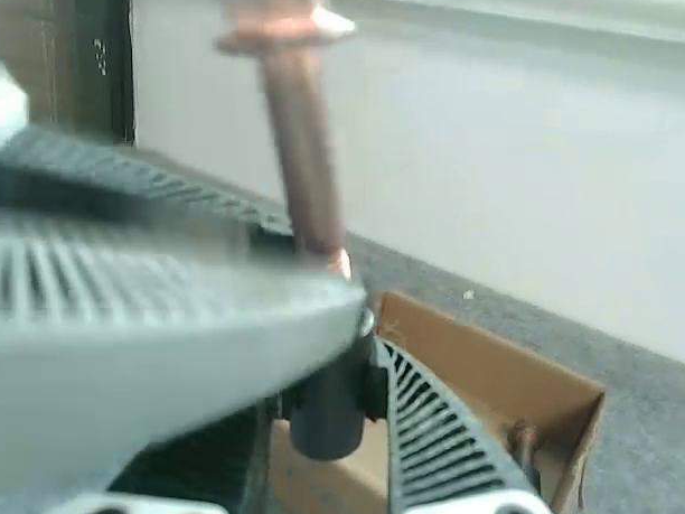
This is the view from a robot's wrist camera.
Operator: What's farther from the viewpoint: the spot at (169, 370) or the spot at (245, 417)? Answer in a sentence.
Robot: The spot at (245, 417) is further away.
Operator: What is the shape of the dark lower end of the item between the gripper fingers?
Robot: It is cylindrical.
Operator: Tell me: the spot at (621, 83) or the spot at (405, 97), which is nearer the camera? Tell me briefly.
Robot: Should be the spot at (621, 83).
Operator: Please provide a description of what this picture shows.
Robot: A gripper with ribbed fingers holds a copper-coloured object with a dark lower end near an open cardboard box on a grey floor beside a white wall.
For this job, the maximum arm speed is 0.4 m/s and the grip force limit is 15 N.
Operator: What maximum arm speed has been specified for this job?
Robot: The maximum arm speed is 0.4 m/s.
Operator: Tell me the distance from the viewpoint to the point at pixel (325, 420). Tell me briefly.
Robot: Maybe 0.117 m.
Operator: Looking at this photo, what's the depth of the spot at (261, 139)? Tell me briefly.
Robot: 0.617 m.
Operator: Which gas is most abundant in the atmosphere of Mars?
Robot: Carbon dioxide
